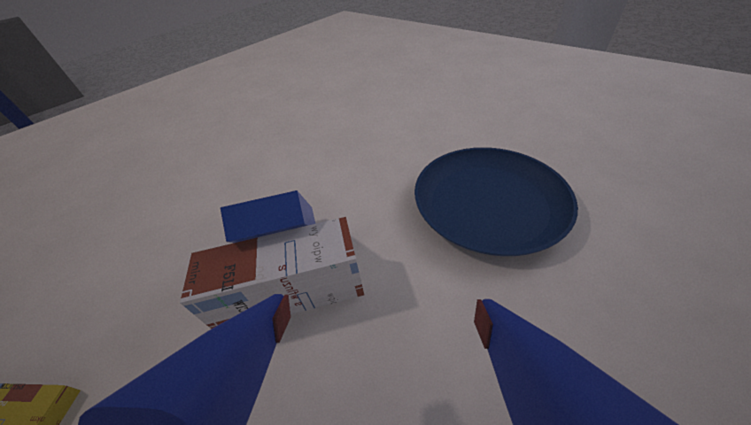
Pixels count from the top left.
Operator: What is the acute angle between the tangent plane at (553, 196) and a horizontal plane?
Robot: 34°
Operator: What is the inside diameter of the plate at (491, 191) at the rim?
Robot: 0.13 m
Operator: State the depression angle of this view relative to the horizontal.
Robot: 46°
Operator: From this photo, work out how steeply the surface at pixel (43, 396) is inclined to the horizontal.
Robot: 0°
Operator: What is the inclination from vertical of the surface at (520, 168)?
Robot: 55°
